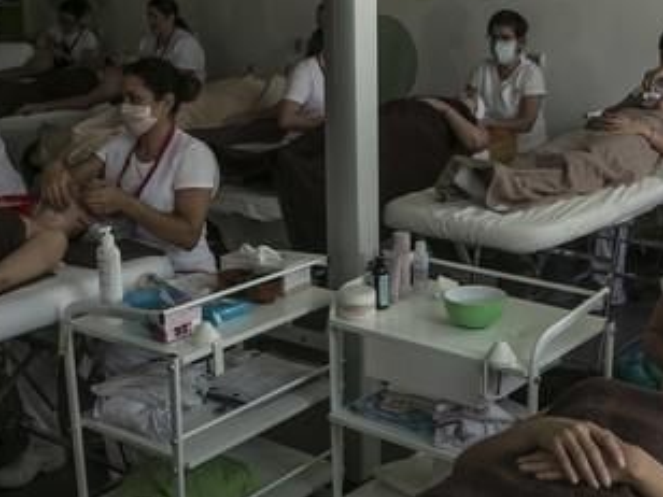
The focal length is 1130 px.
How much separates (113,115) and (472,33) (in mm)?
1804

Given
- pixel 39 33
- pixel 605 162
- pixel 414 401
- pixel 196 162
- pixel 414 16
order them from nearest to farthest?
1. pixel 414 401
2. pixel 196 162
3. pixel 605 162
4. pixel 414 16
5. pixel 39 33

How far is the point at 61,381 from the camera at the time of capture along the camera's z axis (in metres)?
3.18

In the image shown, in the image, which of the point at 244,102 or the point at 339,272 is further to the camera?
the point at 244,102

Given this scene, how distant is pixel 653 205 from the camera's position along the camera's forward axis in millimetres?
3868

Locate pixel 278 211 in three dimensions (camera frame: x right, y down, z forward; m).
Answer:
(-0.20, -0.14, 4.41)

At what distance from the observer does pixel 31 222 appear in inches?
116

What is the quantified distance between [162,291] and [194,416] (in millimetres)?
298

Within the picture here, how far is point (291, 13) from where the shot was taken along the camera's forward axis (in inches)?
254

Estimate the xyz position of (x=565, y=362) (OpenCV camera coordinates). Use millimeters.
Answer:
(787, 384, 3745)

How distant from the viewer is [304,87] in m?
4.95

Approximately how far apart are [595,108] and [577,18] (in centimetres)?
43

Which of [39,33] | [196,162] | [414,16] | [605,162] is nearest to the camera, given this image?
[196,162]

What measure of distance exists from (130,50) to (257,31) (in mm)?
1137

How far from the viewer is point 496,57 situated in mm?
4994

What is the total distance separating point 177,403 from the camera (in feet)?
7.64

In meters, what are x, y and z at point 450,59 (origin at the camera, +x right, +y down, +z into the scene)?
(0.61, -0.97, 5.77)

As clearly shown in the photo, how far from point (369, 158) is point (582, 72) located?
8.98 ft

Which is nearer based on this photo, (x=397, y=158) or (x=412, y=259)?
(x=412, y=259)

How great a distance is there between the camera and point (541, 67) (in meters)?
5.19

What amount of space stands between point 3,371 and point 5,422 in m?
0.23

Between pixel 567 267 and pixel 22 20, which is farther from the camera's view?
pixel 22 20

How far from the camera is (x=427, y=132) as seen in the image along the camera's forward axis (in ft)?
14.9
